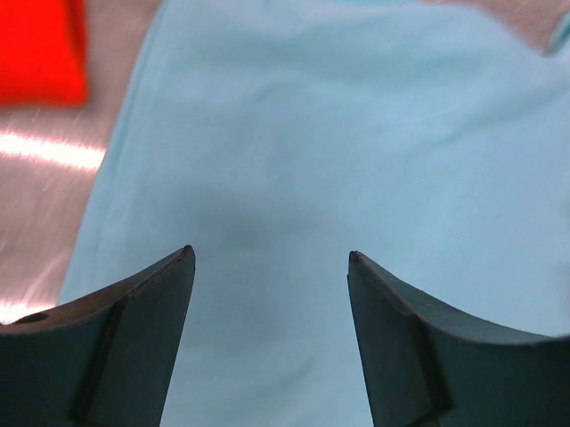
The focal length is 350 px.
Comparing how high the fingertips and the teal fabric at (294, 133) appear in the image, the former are lower.
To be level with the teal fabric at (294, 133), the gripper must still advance 14 centimetres.
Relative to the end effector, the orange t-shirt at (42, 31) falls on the left.
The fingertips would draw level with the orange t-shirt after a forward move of 10 centimetres.
